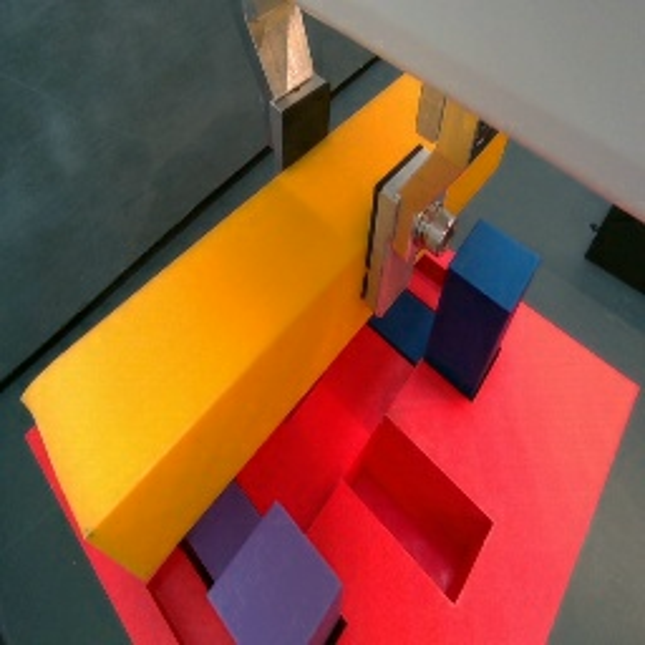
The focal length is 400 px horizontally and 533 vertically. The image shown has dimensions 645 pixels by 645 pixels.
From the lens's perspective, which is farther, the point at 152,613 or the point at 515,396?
the point at 515,396

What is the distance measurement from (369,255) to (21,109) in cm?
29.5

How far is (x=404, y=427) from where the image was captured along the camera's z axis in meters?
0.200

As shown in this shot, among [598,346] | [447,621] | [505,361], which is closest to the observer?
[447,621]

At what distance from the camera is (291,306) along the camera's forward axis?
0.110 m

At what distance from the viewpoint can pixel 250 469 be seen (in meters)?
0.203

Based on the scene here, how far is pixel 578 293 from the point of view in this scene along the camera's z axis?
0.988 ft

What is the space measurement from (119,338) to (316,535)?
114 mm

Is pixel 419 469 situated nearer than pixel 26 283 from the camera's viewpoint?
Yes

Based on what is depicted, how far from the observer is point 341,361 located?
0.230 m

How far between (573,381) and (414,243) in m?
0.150

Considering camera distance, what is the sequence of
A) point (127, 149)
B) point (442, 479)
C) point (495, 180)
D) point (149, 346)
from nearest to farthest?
1. point (149, 346)
2. point (442, 479)
3. point (127, 149)
4. point (495, 180)

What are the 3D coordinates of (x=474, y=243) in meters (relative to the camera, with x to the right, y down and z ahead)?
(0.073, -0.028, 0.180)

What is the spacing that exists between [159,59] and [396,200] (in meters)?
0.308

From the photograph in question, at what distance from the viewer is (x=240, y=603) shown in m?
0.119

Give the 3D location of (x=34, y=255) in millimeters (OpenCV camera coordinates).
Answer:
(-205, -38, 285)

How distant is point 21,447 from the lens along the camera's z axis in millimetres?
261

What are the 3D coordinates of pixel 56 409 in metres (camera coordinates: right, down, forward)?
(-0.064, 0.016, 0.096)

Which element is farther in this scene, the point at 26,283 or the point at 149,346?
the point at 26,283

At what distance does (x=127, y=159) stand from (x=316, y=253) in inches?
10.38

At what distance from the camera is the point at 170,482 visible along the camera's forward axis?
9.7 cm

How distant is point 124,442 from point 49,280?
0.836 ft

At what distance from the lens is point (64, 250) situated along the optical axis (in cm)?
29.5
